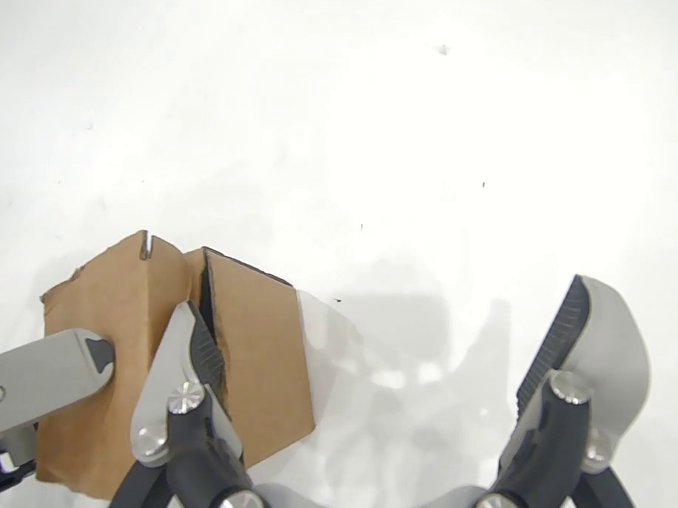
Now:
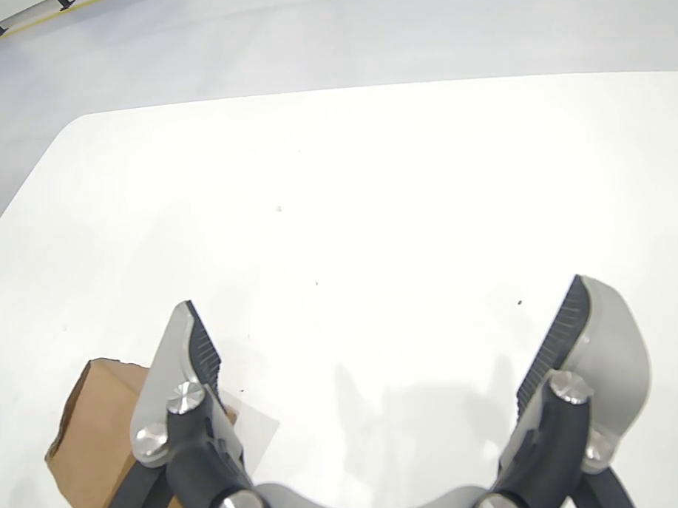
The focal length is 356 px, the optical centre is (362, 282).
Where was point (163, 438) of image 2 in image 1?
on the gripper
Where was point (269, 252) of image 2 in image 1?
[425, 111]
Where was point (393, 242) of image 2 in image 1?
[633, 164]
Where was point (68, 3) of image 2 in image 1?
out of view
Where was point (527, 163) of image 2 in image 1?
out of view
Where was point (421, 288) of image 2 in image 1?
[660, 248]
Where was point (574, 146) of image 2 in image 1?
out of view
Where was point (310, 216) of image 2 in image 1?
[504, 76]
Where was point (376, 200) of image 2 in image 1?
[619, 89]
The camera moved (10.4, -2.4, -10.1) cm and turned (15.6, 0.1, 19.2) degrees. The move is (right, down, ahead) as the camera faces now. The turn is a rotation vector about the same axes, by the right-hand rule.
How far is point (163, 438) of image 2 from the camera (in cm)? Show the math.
In image 1: it moves with the camera, so can't triangulate
Depth ≈ 7.1 cm
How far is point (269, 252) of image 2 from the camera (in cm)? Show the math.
In image 1: (425, 111)
Lens distortion: small
Corrected for the turn = (425, 111) rotated by (-15.6, -0.1, -19.2) degrees = (380, 208)
Shift in x = 380 − 269 = 111 px
Pixels from centre = 380 − 362 = 18 px
Depth = (focal length × move right − pixels from centre × move ahead) / shift = (356 × 10.4 − 18 × (-10.1)) / 111 = (3702.4 − (-181.8)) / 111 = 3884.2 / 111 = 35.0 cm
